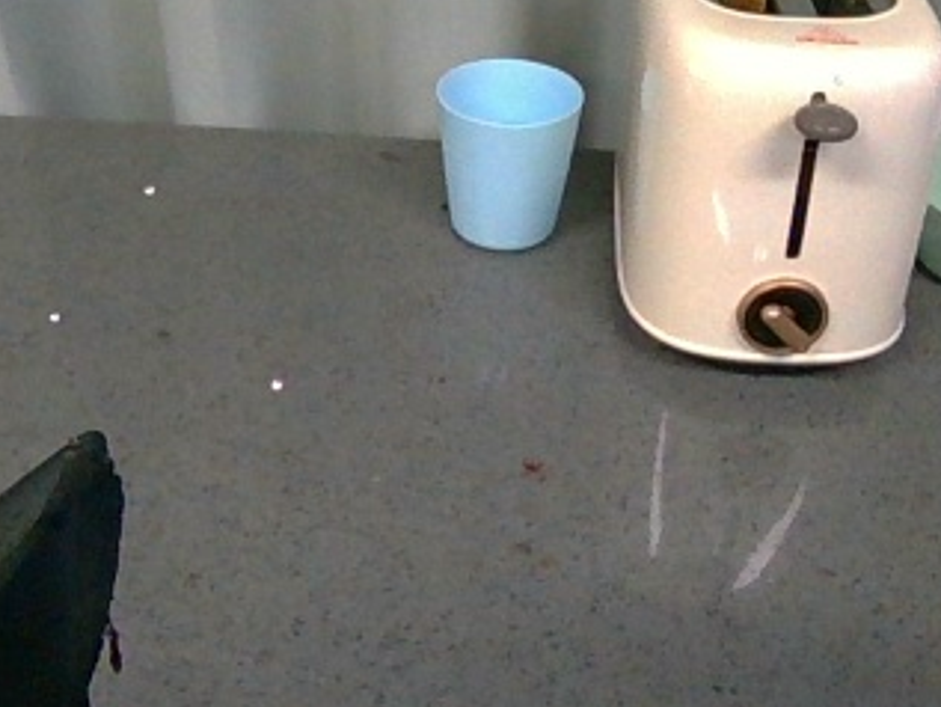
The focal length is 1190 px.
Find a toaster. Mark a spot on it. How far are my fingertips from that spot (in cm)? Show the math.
Where the fingertips would meet: at (601, 478), depth ≈ 10.2 cm
Toaster: at (785, 123), depth ≈ 48.0 cm
Forward = object depth - fingertip depth = 48.0 - 10.2 = 37.8 cm
Right of the fingertips ≈ 10.7 cm
Down from the fingertips ≈ -6.4 cm
Straight-line distance = sqrt(forward^2 + right^2 + down^2) = sqrt(37.8^2 + 10.7^2 + (-6.4)^2) = 39.8 cm
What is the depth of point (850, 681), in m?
0.411
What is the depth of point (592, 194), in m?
0.697
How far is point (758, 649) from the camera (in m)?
0.421
